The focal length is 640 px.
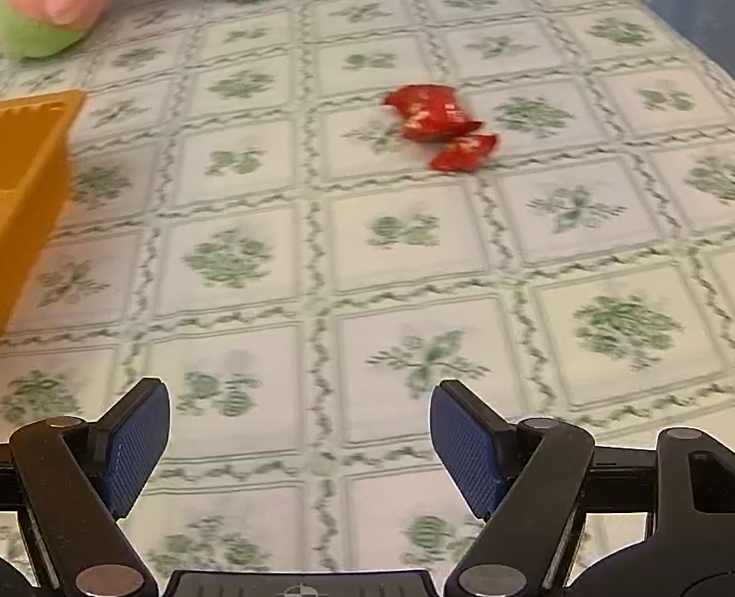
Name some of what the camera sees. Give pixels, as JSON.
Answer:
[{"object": "tray", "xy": [14, 190]}]

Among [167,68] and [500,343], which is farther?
[167,68]

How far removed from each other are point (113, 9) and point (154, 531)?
58.3 centimetres

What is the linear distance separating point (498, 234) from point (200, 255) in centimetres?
17.1

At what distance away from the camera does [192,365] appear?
32.3cm

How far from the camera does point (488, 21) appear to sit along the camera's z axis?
49.6 cm

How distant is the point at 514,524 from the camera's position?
0.072 meters

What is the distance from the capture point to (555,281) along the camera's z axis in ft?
1.078

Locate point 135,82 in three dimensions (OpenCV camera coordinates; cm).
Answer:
(-19.4, -18.1, 50.5)

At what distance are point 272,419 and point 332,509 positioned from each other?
0.055m

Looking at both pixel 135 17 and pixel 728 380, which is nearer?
pixel 728 380

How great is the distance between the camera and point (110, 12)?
0.623 meters

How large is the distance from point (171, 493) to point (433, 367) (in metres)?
0.134

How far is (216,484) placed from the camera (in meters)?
0.280

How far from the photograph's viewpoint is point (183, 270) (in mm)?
366

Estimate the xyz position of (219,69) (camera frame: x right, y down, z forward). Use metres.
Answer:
(-0.118, -0.185, 0.498)

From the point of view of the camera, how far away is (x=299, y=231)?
1.225 ft

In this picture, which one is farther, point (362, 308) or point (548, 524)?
point (362, 308)
